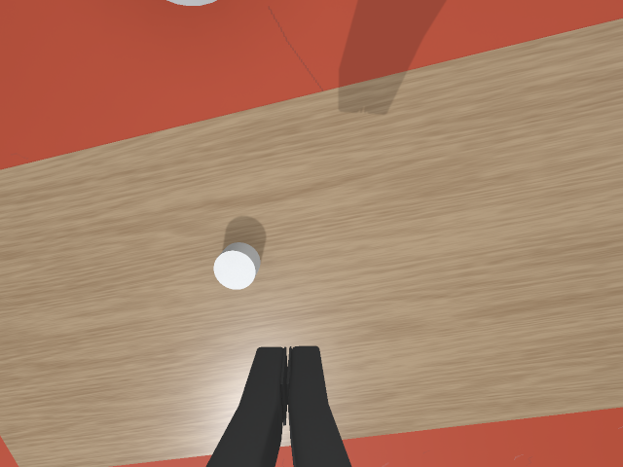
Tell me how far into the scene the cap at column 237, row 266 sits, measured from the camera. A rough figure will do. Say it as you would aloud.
Nineteen centimetres
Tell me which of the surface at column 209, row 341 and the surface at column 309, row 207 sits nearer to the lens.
The surface at column 309, row 207
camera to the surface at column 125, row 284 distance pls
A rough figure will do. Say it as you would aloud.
Twenty-two centimetres
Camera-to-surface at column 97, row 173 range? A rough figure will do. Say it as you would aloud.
Twenty centimetres
